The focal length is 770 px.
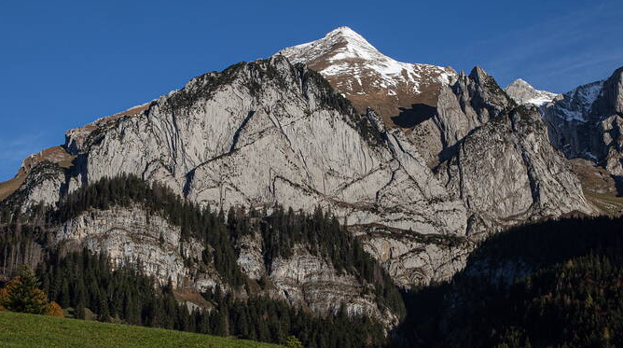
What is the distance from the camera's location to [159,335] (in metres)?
49.6

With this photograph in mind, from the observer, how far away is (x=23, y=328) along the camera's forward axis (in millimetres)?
46648

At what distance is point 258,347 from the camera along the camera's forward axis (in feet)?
158

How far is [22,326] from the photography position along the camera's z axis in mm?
47414

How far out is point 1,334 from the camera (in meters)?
44.2
